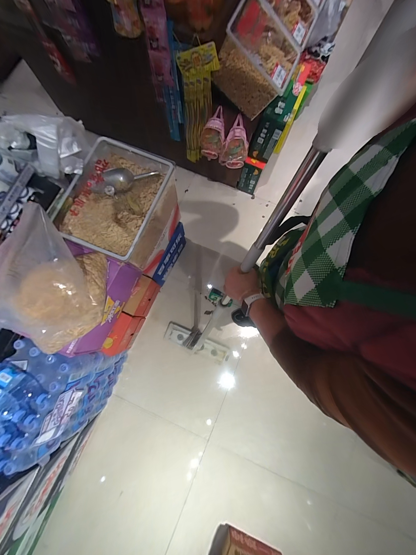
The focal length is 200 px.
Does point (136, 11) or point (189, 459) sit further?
point (189, 459)

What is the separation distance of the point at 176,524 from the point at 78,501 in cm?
54.3

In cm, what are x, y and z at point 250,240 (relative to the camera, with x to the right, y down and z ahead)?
(29.8, -26.2, 144.5)

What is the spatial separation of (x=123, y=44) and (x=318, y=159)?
45.23 inches

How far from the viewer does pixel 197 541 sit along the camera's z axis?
1105 millimetres

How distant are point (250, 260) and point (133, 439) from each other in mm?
1334

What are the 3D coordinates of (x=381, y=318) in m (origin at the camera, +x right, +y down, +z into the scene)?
(0.136, 0.032, 0.160)

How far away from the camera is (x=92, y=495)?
1.110 metres

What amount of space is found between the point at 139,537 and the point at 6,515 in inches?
30.99

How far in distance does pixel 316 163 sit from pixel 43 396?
38.60 inches

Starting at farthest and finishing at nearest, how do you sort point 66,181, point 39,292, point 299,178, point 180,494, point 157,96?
point 180,494 > point 157,96 > point 66,181 > point 39,292 > point 299,178

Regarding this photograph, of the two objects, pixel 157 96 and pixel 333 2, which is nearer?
pixel 157 96

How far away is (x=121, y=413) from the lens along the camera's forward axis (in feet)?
3.951

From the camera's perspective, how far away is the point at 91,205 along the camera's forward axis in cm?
72.2

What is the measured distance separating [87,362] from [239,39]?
1367mm

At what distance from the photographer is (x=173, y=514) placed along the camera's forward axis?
1.132 m

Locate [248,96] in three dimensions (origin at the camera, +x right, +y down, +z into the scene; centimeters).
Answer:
(17.5, -78.3, 88.4)

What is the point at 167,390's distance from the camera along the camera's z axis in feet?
4.228

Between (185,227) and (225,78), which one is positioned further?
(185,227)

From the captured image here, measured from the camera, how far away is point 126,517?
110.9 cm

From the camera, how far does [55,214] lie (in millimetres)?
678

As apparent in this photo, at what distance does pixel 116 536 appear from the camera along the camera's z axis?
1.085m

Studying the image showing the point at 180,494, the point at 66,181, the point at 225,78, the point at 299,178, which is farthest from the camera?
the point at 180,494
